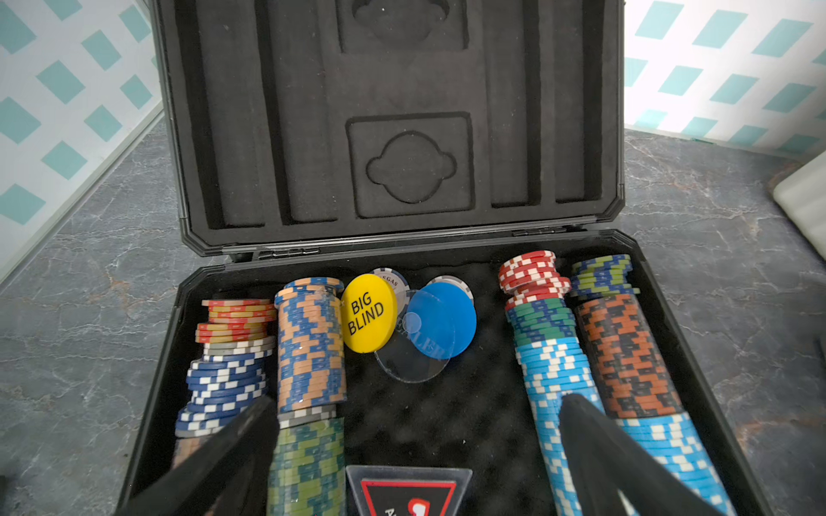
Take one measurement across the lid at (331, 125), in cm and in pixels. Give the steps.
True size ≈ 33.0 cm
Endpoints: (169, 126), (621, 125)
Size in pixels = sqrt((621 - 169)^2 + (126 - 125)^2) = 452 px
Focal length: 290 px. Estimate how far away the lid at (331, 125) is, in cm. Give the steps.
Distance from the camera = focal length * true size / size in pixels = 290 * 33.0 / 452 = 21.2 cm
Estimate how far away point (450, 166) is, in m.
0.224
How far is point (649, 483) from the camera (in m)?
0.060
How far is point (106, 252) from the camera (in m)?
0.256
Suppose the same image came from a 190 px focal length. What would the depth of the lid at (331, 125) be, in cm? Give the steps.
Distance from the camera = focal length * true size / size in pixels = 190 * 33.0 / 452 = 13.9 cm
